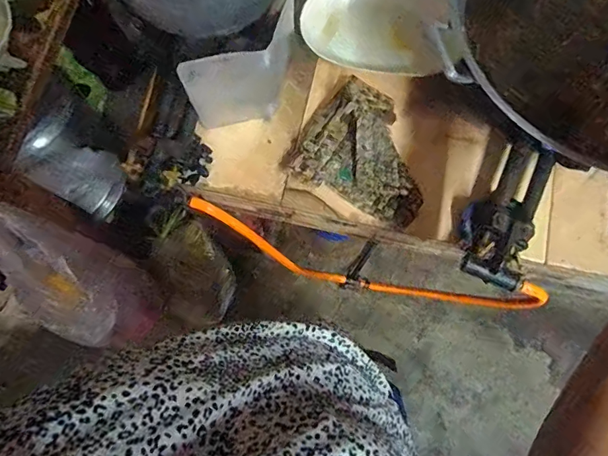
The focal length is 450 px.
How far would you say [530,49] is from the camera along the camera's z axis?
1.839ft

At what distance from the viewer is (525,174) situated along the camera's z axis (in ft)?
2.119

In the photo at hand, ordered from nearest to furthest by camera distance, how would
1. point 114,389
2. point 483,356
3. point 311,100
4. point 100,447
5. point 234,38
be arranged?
point 100,447 → point 114,389 → point 234,38 → point 311,100 → point 483,356

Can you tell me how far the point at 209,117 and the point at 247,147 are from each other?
0.071 metres

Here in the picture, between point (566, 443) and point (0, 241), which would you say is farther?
point (0, 241)

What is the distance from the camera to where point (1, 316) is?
1.215 meters

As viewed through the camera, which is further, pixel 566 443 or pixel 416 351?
pixel 416 351

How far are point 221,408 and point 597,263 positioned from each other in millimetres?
590

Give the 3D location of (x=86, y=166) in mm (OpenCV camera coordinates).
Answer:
(-444, -127, 934)

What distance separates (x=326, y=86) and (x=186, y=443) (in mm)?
587

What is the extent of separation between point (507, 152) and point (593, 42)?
6.91 inches

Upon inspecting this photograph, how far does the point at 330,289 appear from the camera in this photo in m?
1.390

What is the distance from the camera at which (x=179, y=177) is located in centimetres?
65.3

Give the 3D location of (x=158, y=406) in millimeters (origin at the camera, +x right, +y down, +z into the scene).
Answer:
(-92, 113, 287)

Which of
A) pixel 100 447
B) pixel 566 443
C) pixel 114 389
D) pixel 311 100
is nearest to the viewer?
pixel 100 447

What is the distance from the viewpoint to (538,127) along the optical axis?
51.8 cm

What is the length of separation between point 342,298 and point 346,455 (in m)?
1.123

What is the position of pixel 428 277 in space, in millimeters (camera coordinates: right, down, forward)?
(406, 162, 1432)

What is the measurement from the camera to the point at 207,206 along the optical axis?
2.194 ft

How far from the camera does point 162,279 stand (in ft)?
3.485

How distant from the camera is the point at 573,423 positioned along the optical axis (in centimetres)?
33.8
